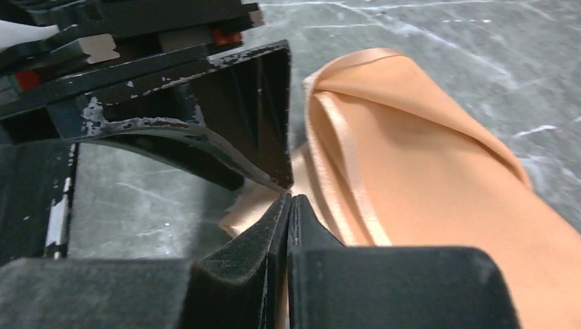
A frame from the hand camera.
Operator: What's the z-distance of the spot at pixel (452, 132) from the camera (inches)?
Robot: about 7.9 in
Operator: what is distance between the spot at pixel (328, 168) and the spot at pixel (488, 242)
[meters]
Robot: about 0.094 m
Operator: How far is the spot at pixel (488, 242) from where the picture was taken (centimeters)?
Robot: about 17.7 cm
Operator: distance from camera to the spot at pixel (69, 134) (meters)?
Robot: about 0.100 m
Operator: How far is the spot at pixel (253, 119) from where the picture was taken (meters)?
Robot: about 0.161 m
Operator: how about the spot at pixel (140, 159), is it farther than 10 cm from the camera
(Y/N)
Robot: Y
